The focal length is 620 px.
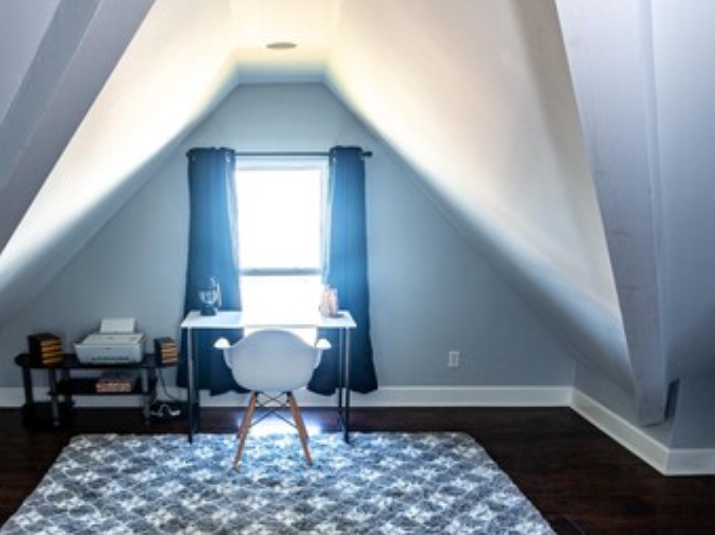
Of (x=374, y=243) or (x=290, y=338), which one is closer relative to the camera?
(x=290, y=338)

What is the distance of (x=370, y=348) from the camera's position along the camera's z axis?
4340 millimetres

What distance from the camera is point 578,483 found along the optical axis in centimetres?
325

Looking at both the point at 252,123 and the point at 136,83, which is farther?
the point at 252,123

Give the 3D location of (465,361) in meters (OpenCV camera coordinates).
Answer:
(0.74, 0.68, 4.48)

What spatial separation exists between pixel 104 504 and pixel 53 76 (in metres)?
2.13

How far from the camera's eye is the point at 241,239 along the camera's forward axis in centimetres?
434

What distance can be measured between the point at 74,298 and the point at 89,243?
1.31 ft

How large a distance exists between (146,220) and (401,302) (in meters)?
1.85

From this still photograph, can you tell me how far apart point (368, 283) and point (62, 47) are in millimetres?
3116

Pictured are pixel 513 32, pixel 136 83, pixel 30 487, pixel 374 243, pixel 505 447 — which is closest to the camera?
pixel 513 32

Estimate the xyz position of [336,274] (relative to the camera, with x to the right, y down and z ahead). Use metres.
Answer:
(-0.16, 0.06, 4.28)

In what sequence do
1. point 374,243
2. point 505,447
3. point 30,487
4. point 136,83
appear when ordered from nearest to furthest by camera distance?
point 136,83 < point 30,487 < point 505,447 < point 374,243

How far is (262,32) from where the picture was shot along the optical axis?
3.03m

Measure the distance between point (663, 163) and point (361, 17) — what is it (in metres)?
1.33

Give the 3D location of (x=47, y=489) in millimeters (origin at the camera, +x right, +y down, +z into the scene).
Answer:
(-1553, 1111, 2874)

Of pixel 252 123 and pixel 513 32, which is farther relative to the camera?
pixel 252 123

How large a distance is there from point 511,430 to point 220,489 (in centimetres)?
194

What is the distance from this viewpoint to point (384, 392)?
441cm

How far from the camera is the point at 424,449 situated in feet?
11.8

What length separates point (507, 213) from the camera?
2.80m

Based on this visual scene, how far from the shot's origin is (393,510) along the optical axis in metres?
2.84

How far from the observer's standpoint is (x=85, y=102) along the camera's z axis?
158cm
